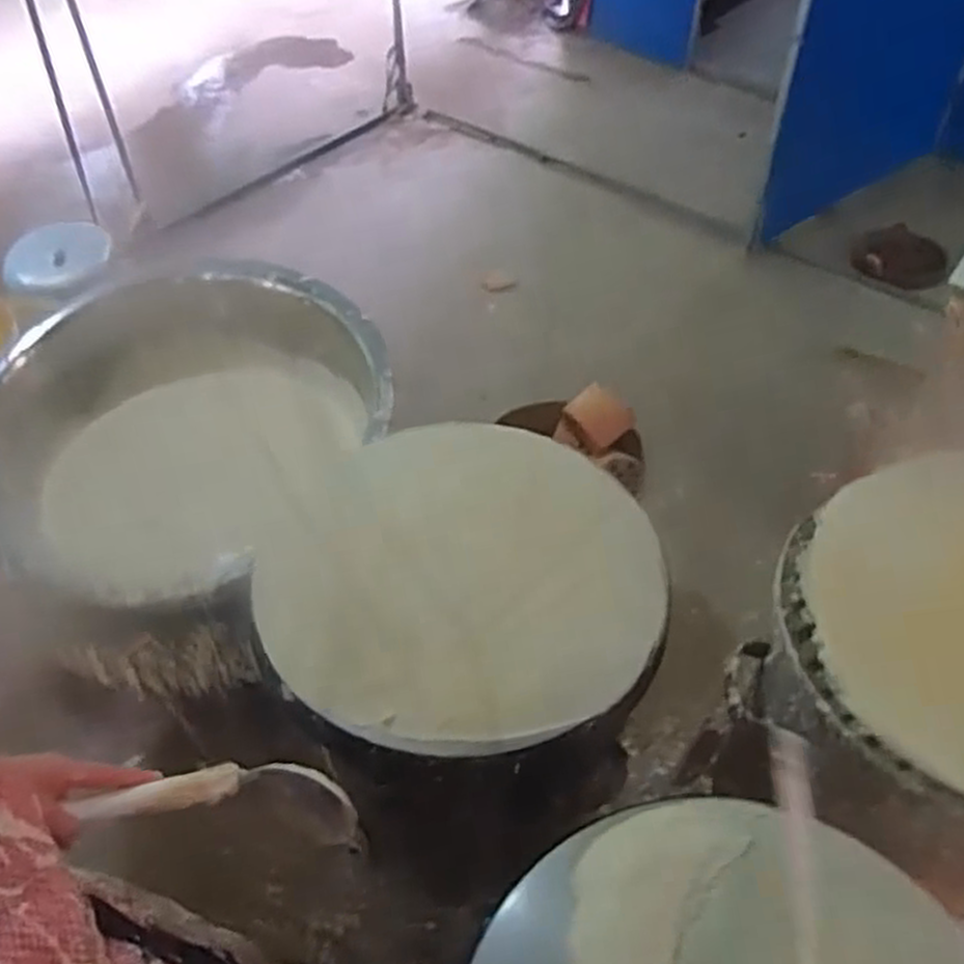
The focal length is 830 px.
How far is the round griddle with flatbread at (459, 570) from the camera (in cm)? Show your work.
Edge pixels: (251, 590), (669, 590)
Actual size ≈ 39.6 cm
Apparent size = 669 − 251 = 418 px
Depth = focal length × actual size ÷ apparent size = 830 × 39.6 ÷ 418 = 78.6 cm
